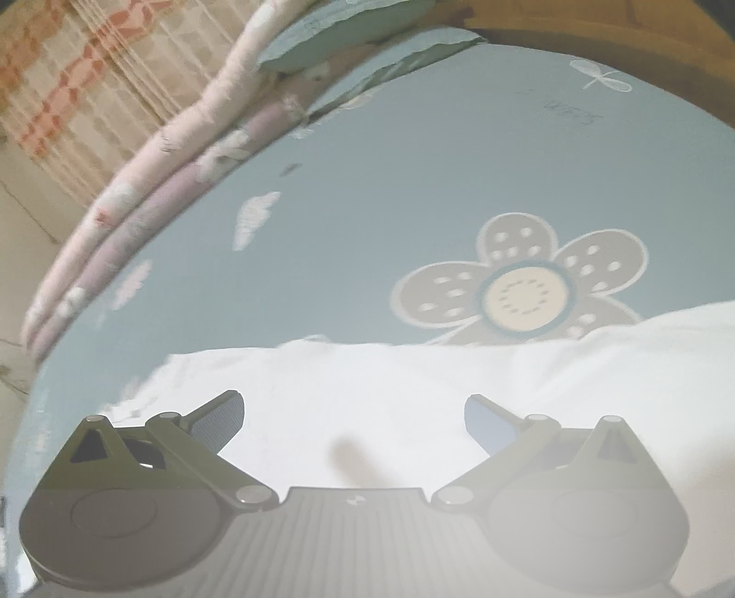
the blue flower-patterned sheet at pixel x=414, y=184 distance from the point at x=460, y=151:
6.2 cm
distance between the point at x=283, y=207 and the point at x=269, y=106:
44.0 cm
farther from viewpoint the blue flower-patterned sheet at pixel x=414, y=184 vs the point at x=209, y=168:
the point at x=209, y=168
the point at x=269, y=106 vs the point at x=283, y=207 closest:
the point at x=283, y=207
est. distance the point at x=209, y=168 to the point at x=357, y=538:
85.2 cm
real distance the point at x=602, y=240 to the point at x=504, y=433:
14.9 cm
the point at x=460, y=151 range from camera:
29.3 cm
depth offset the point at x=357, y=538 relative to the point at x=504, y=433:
-4.9 cm
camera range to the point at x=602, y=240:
16.5 cm
